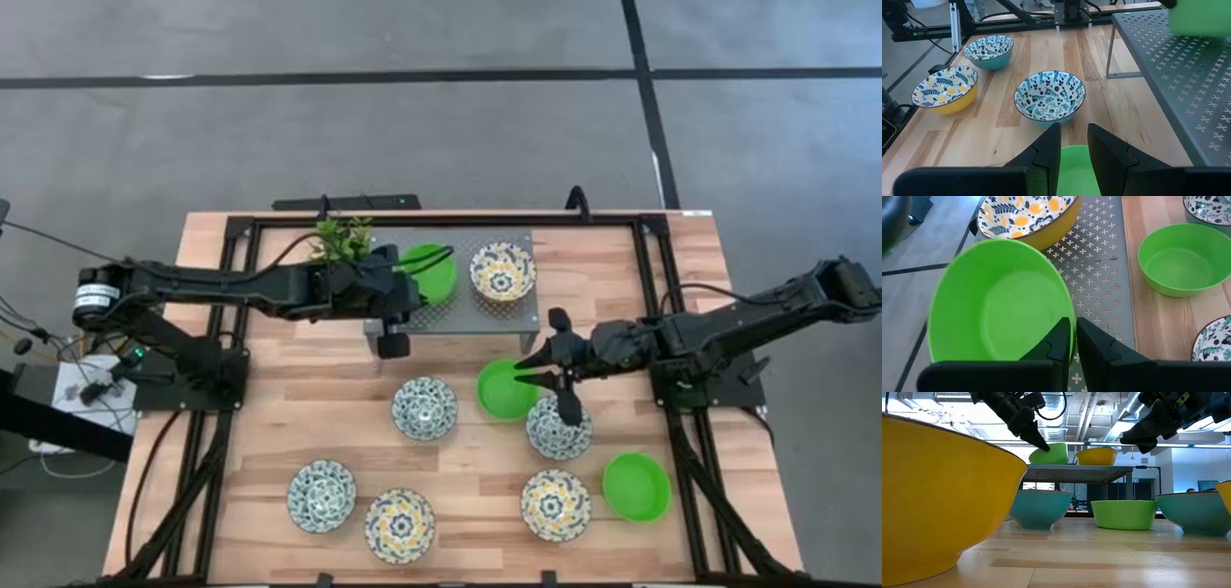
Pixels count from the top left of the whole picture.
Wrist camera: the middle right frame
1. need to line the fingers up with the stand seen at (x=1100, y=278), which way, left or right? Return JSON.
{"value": "right"}
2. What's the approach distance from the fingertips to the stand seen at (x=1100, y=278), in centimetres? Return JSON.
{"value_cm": 7.2}
